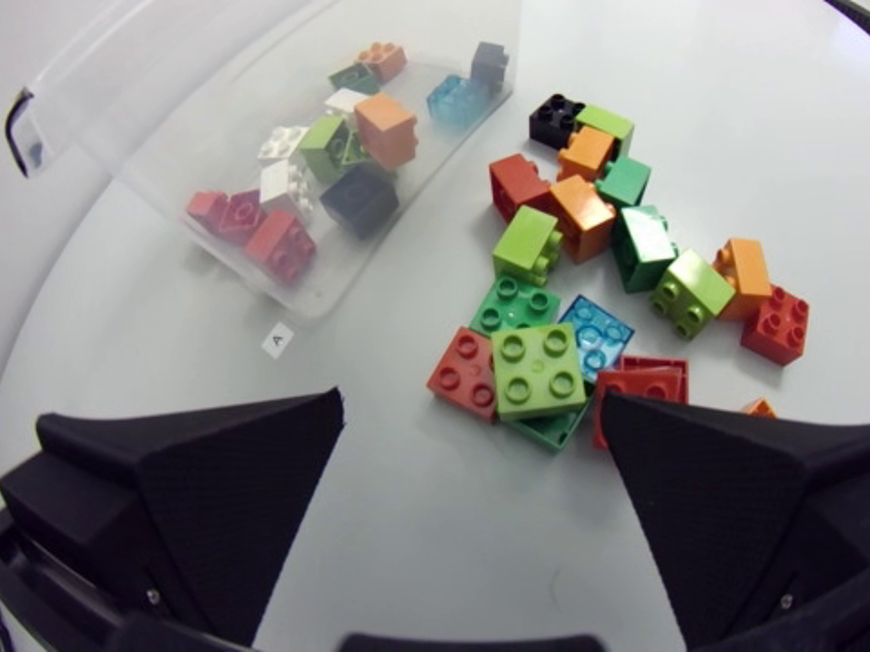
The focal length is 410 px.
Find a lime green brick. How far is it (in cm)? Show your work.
Location: (533, 352)
Endpoints: (531, 329), (542, 415)
Apparent size = sqrt((542 - 531)^2 + (415 - 329)^2) = 87 px
Physical size ≈ 3.2 cm
Distance = focal length * physical size / apparent size = 410 * 3.2 / 87 = 15.1 cm
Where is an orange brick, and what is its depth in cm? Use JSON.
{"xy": [738, 263], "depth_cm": 16.5}
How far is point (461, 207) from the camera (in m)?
0.235
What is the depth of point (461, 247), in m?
0.223
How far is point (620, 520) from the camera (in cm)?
15.2
